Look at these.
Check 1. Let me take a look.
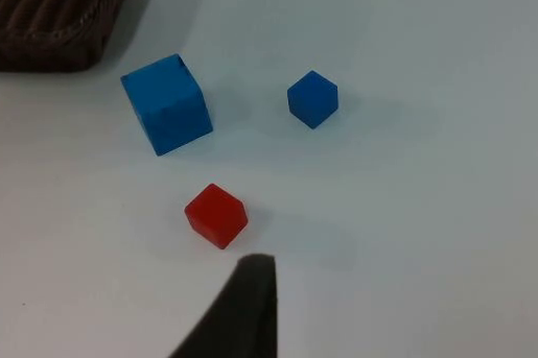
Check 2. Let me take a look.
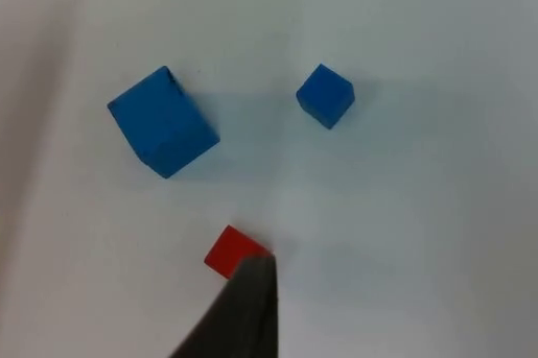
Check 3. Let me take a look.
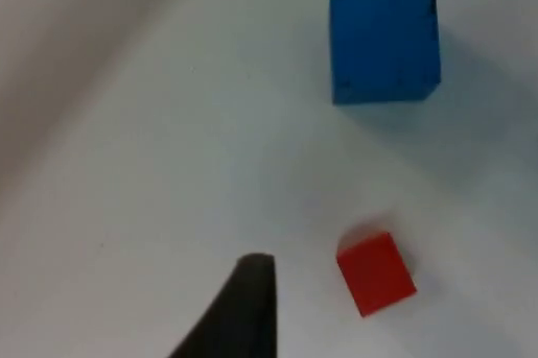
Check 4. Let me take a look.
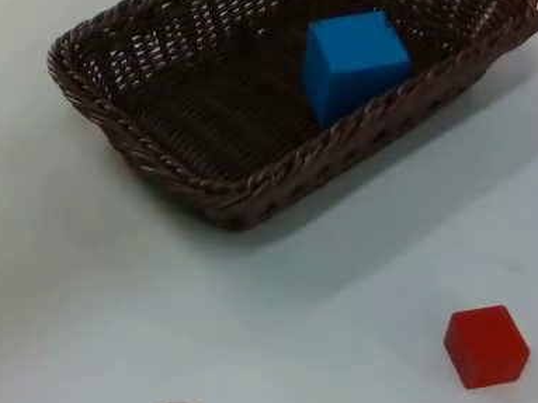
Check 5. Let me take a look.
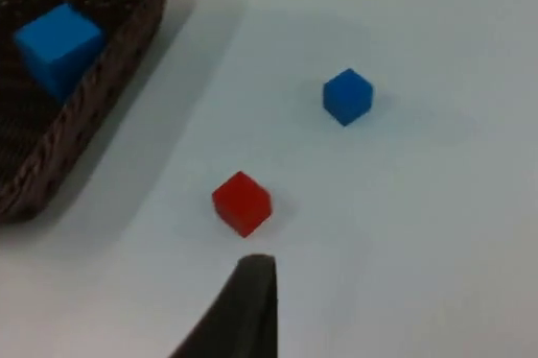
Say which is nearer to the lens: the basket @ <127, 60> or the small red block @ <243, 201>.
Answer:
The small red block
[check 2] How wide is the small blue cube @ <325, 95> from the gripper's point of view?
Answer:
About 3.6 centimetres
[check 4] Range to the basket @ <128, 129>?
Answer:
About 49.4 centimetres
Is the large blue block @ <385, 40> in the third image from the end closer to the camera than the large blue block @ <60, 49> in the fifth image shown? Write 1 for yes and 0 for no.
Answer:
1
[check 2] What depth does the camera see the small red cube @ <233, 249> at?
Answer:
About 40.5 centimetres
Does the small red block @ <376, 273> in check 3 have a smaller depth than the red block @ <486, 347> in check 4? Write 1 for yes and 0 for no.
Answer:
1
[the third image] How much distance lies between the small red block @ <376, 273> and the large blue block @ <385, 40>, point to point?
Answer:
About 10.8 centimetres
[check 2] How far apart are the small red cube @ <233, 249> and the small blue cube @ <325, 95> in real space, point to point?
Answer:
About 12.0 centimetres
